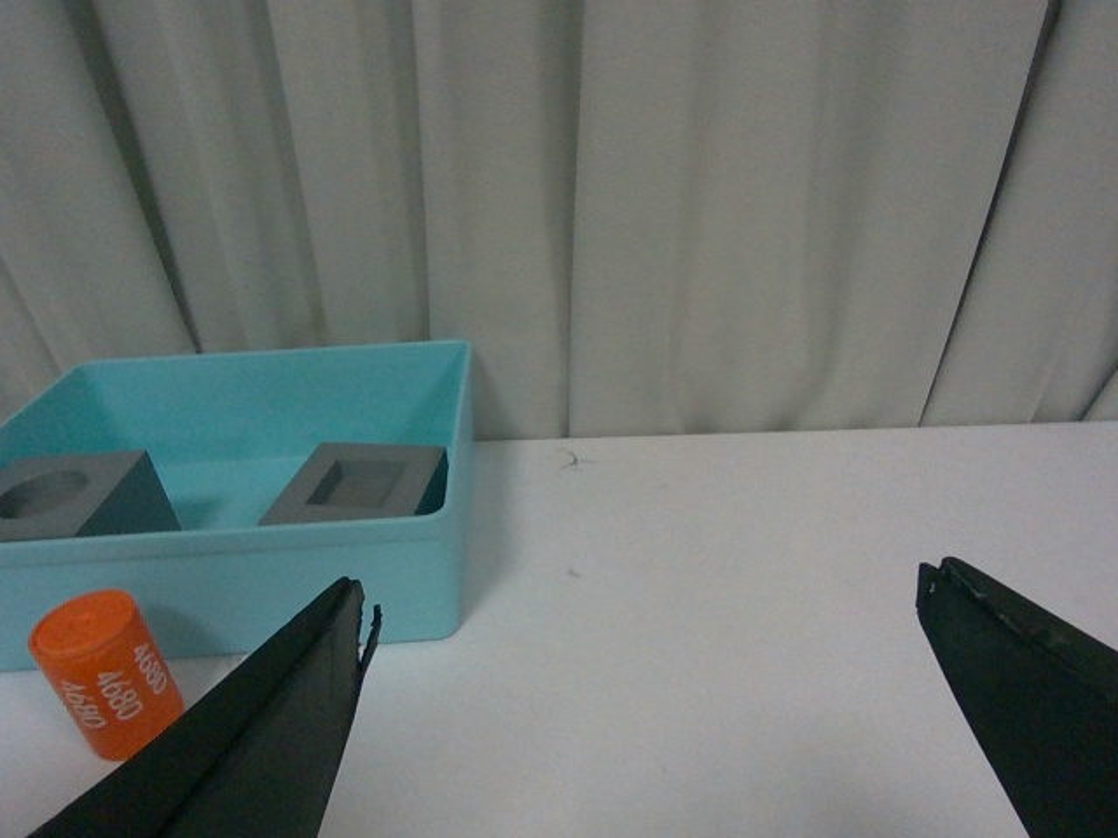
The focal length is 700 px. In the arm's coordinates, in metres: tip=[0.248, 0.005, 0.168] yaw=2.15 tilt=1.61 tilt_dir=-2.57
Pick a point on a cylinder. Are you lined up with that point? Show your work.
Cylinder: pixel (95, 650)
Spot straight below the gripper: below the image
Offset right in the image ≈ -0.237 m
Offset up in the image ≈ 0.164 m
Image right, in the arm's axes = (cos(yaw), sin(yaw)) = (cos(2.15), sin(2.15)) = (-0.547, 0.837)
Image up, in the arm's axes = (-sin(yaw), cos(yaw)) = (-0.837, -0.547)
Move = offset right × image right + offset up × image up = -0.237 × (-0.547, 0.837) + 0.164 × (-0.837, -0.547) = (-0.008, -0.288) m
Goal = tip + move = (0.248, 0.005) + (-0.008, -0.288) = (0.240, -0.283) m
Distance to move = √((-0.008)² + (-0.288)²) = 0.288 m
Lined up (within 0.02 m)? 0.288 ≥ 0.02, so no
